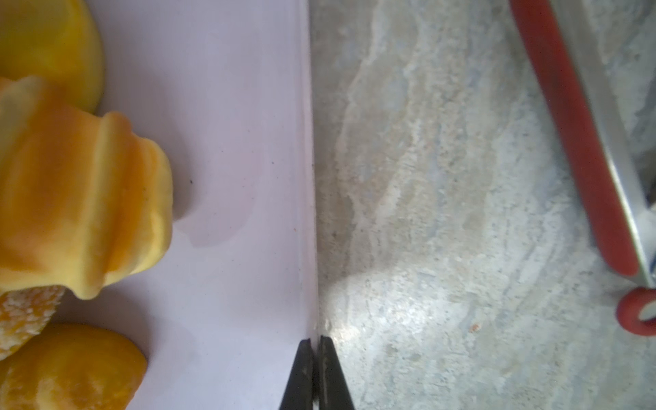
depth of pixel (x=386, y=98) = 0.104 meters
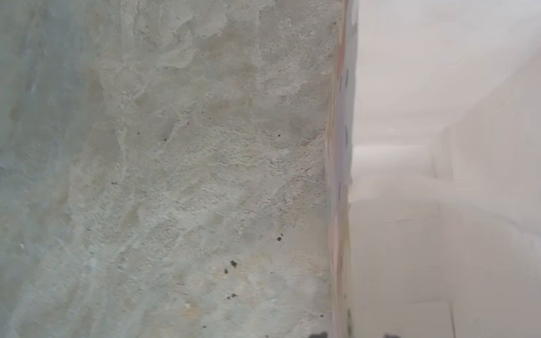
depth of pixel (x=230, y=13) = 0.396 meters
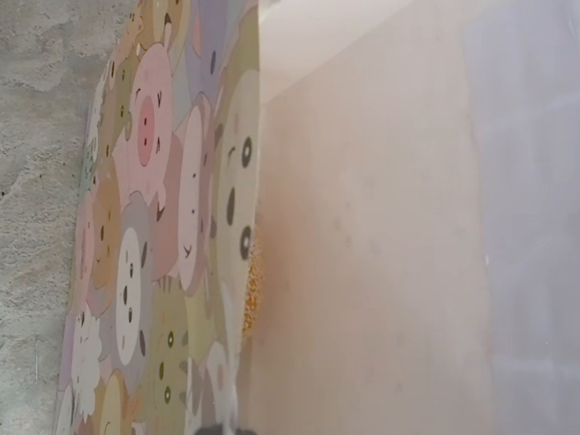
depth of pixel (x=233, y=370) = 0.092 meters
